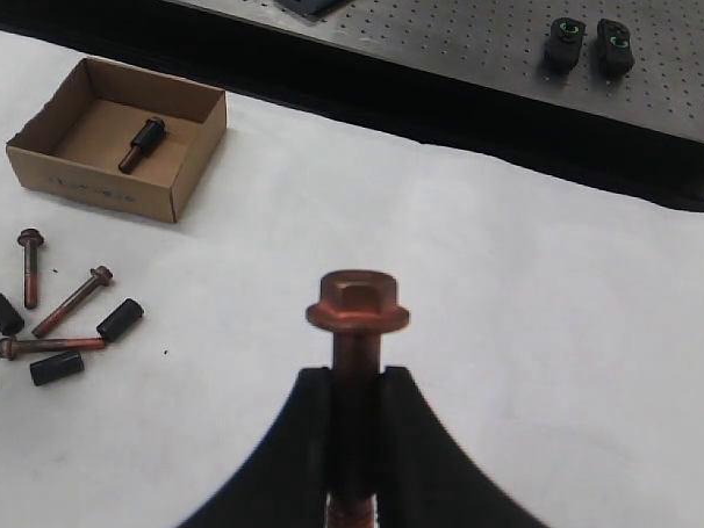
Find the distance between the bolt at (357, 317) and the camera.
The bolt at (357, 317) sits 10.5 centimetres from the camera.

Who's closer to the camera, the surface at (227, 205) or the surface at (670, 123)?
For the surface at (227, 205) versus the surface at (670, 123), closer to the camera is the surface at (227, 205).

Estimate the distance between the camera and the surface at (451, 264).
Relative to the camera, the surface at (451, 264) sits at a depth of 55.2 centimetres.

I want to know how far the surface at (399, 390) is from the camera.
Seen from the camera, the surface at (399, 390) lies at a depth of 9.6 centimetres.

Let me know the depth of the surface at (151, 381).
Seen from the camera, the surface at (151, 381) lies at a depth of 44.9 centimetres.

